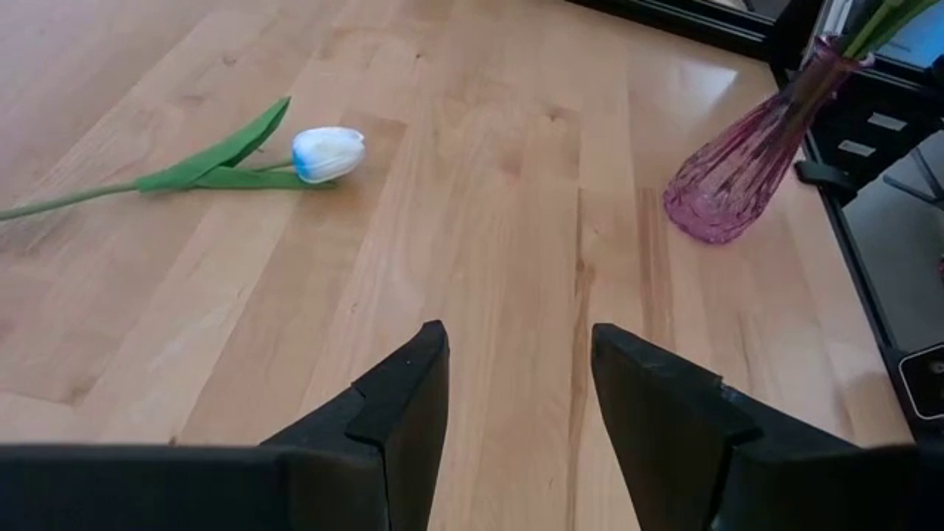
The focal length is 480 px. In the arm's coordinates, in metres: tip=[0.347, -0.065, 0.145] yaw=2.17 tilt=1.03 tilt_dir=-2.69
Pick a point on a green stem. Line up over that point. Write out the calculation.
Green stem: pixel (31, 208)
Spot straight below the gripper: (421, 503)
Error right in the image ≈ -0.230 m
Error up in the image ≈ 0.137 m
Image right, in the arm's axes = (cos(yaw), sin(yaw)) = (cos(2.17), sin(2.17)) = (-0.564, 0.826)
Image up, in the arm's axes = (-sin(yaw), cos(yaw)) = (-0.826, -0.564)
Move = error right × image right + error up × image up = -0.230 × (-0.564, 0.826) + 0.137 × (-0.826, -0.564) = (0.017, -0.267) m
Target = tip + move = (0.347, -0.065) + (0.017, -0.267) = (0.364, -0.332) m
Length of the move = √(0.017² + (-0.267)²) = 0.268 m
Already lined up (within 0.02 m)? 0.268 ≥ 0.02, so no
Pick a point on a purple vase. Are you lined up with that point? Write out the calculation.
Purple vase: pixel (726, 182)
Spot straight below the gripper: (421, 503)
Error right in the image ≈ 0.196 m
Error up in the image ≈ 0.209 m
Image right, in the arm's axes = (cos(yaw), sin(yaw)) = (cos(2.17), sin(2.17)) = (-0.564, 0.826)
Image up, in the arm's axes = (-sin(yaw), cos(yaw)) = (-0.826, -0.564)
Move = error right × image right + error up × image up = 0.196 × (-0.564, 0.826) + 0.209 × (-0.826, -0.564) = (-0.283, 0.044) m
Target = tip + move = (0.347, -0.065) + (-0.283, 0.044) = (0.064, -0.021) m
Length of the move = √((-0.283)² + 0.044²) = 0.286 m
Lined up (within 0.02 m)? 0.286 ≥ 0.02, so no
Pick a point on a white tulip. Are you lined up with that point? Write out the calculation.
White tulip: pixel (329, 149)
Spot straight below the gripper: (421, 503)
Error right in the image ≈ -0.077 m
Error up in the image ≈ 0.188 m
Image right, in the arm's axes = (cos(yaw), sin(yaw)) = (cos(2.17), sin(2.17)) = (-0.564, 0.826)
Image up, in the arm's axes = (-sin(yaw), cos(yaw)) = (-0.826, -0.564)
Move = error right × image right + error up × image up = -0.077 × (-0.564, 0.826) + 0.188 × (-0.826, -0.564) = (-0.112, -0.170) m
Target = tip + move = (0.347, -0.065) + (-0.112, -0.170) = (0.235, -0.235) m
Length of the move = √((-0.112)² + (-0.170)²) = 0.204 m
Lined up (within 0.02 m)? 0.204 ≥ 0.02, so no
